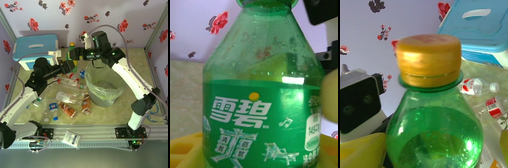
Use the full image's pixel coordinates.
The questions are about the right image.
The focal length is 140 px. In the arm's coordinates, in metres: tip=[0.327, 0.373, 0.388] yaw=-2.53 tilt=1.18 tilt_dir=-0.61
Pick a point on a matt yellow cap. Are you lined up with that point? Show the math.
Matt yellow cap: pixel (428, 59)
Where the gripper would land if it went straight down: (443, 137)
Gap right in the image ≈ 0.027 m (measured parallel to the ground, though from here the point appears left of the landing spot)
Gap up in the image ≈ 0.023 m
Image right, in the arm's axes = (cos(yaw), sin(yaw)) = (cos(-2.53), sin(-2.53)) = (-0.819, -0.574)
Image up, in the arm's axes = (-sin(yaw), cos(yaw)) = (0.574, -0.819)
Move = gap right × image right + gap up × image up = 0.027 × (-0.819, -0.574) + 0.023 × (0.574, -0.819) = (-0.009, -0.034) m
New position = tip + move = (0.327, 0.373) + (-0.009, -0.034) = (0.318, 0.339) m
Length of the move = √((-0.009)² + (-0.034)²) = 0.035 m
Lined up (within 0.02 m)? 0.035 ≥ 0.02, so no
